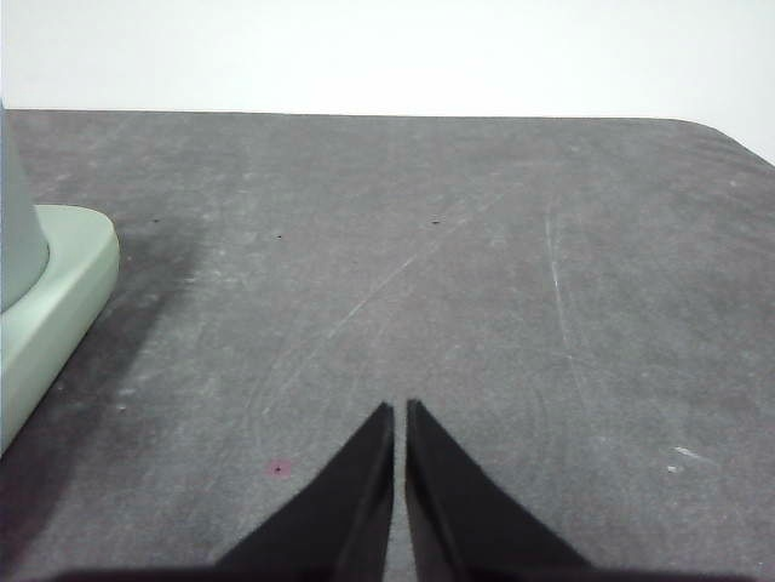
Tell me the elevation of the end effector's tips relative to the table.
0.114 metres
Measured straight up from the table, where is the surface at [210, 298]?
0.000 metres
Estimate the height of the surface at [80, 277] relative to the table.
0.052 metres
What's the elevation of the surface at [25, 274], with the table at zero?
0.062 metres
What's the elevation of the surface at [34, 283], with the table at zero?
0.055 metres
